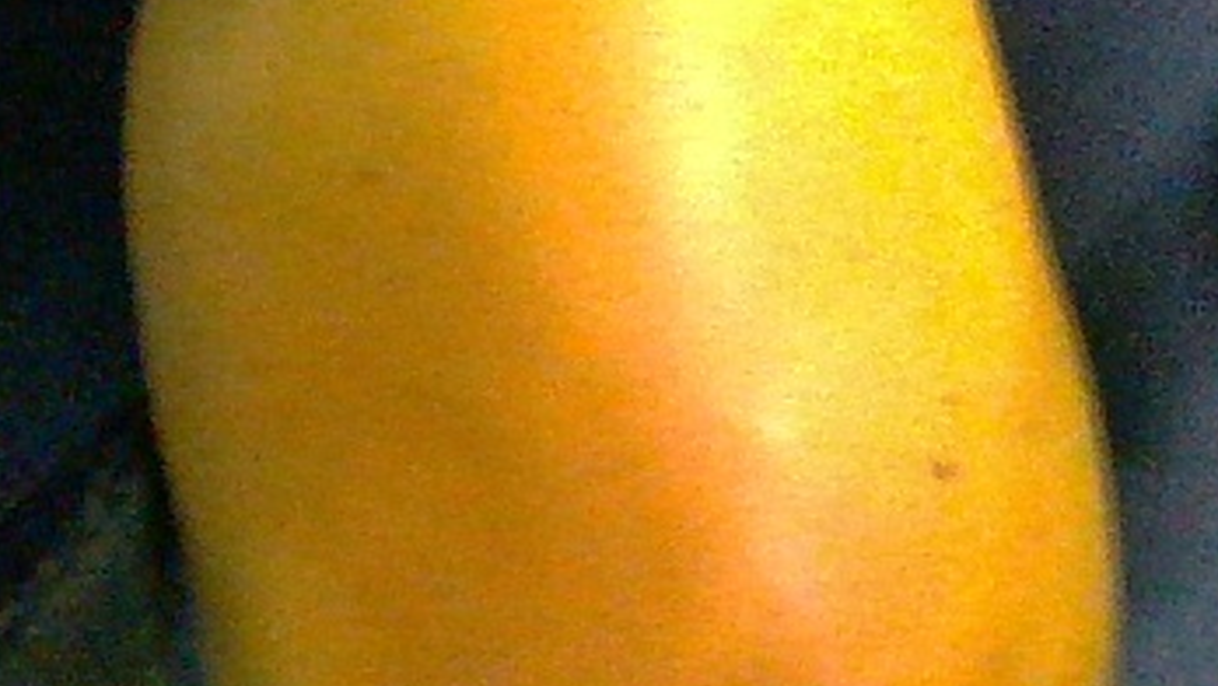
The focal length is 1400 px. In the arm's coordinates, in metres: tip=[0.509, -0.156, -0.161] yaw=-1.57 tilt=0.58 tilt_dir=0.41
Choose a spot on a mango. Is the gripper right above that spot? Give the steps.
Mango: at (600, 194)
Where the gripper would land: (709, 452)
Error right in the image ≈ 0.000 m
Error up in the image ≈ 0.019 m
Image right, in the arm's axes = (cos(yaw), sin(yaw)) = (cos(-1.57), sin(-1.57)) = (0.001, -1.000)
Image up, in the arm's axes = (-sin(yaw), cos(yaw)) = (1.000, 0.001)
Move = error right · image right + error up · image up = 0.000 · (0.001, -1.000) + 0.019 · (1.000, 0.001) = (0.019, 0.000) m
Goal = tip + move = (0.509, -0.156) + (0.019, 0.000) = (0.528, -0.156) m
Length of the move = √(0.019² + 0.000²) = 0.019 m
Lined up (within 0.02 m)? 0.019 < 0.02, so yes
